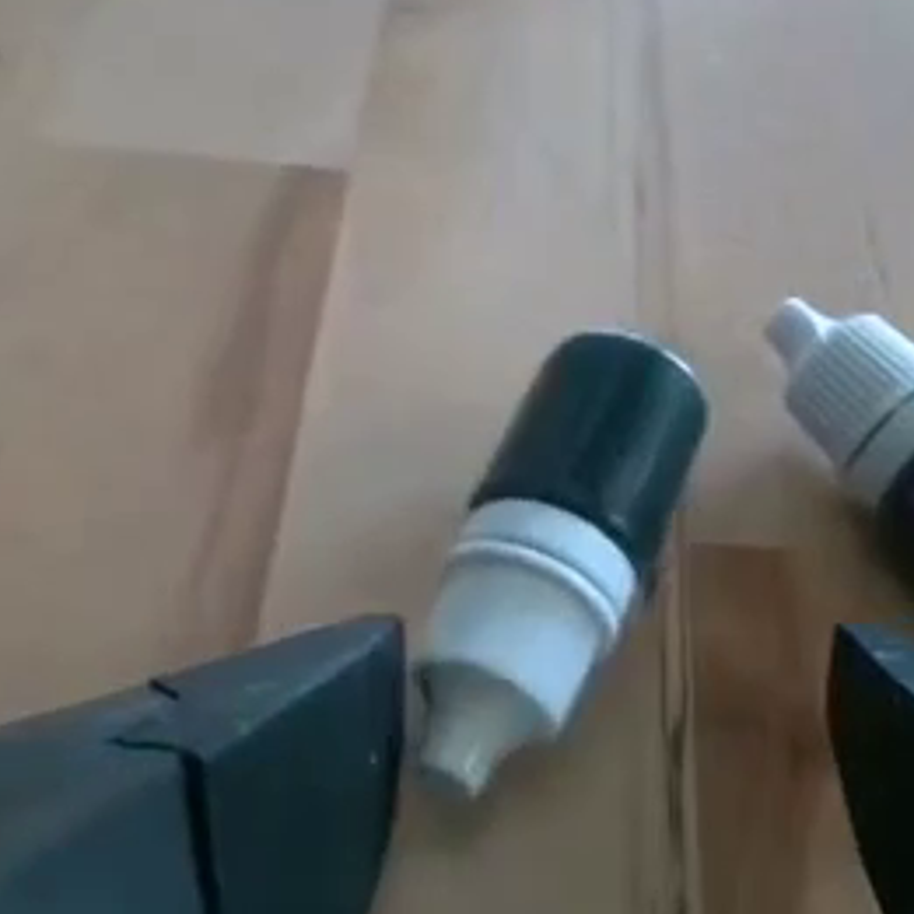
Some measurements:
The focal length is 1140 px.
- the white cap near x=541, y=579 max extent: 2.7 centimetres.
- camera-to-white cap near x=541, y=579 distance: 10.6 centimetres.
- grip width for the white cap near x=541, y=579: 1.6 centimetres.
